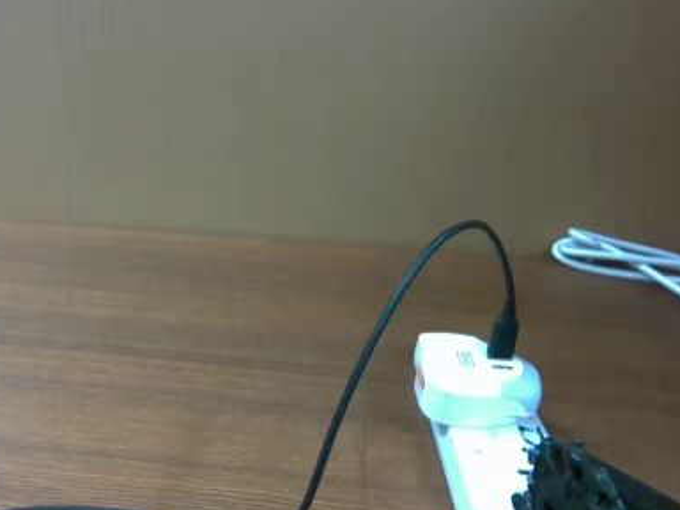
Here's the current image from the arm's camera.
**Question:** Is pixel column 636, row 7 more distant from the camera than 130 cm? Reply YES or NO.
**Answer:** NO.

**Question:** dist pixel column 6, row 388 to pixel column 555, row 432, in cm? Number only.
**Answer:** 36.3

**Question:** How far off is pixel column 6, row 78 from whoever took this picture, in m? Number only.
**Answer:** 0.525

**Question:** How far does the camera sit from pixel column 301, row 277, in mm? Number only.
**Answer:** 551

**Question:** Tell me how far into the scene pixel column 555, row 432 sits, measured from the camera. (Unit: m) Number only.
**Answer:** 0.397

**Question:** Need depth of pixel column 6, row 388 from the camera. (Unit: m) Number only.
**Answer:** 0.353

